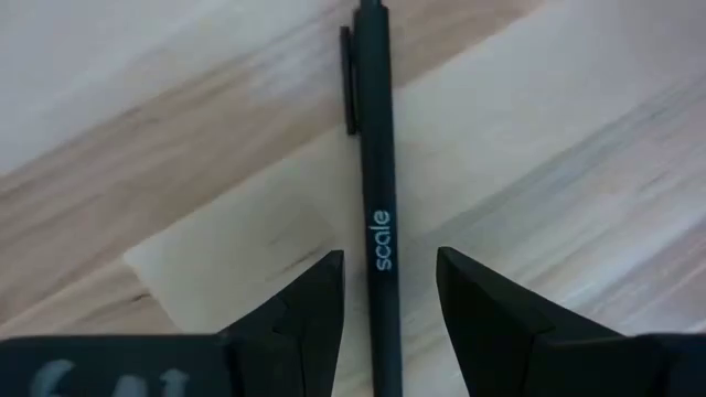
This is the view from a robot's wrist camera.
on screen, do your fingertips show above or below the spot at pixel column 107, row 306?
above
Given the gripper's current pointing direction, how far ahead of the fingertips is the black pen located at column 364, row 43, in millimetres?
13
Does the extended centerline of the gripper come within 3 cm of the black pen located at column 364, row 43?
no
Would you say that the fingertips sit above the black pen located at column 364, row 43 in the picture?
no
